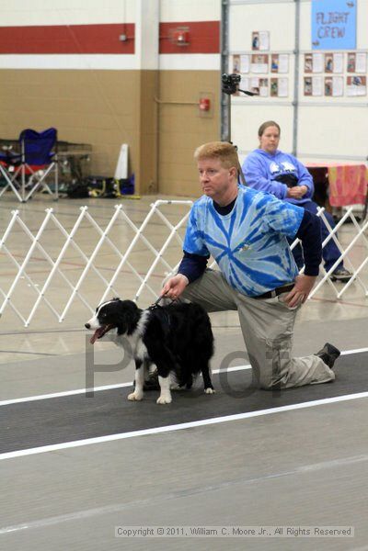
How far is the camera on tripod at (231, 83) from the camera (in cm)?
794.1
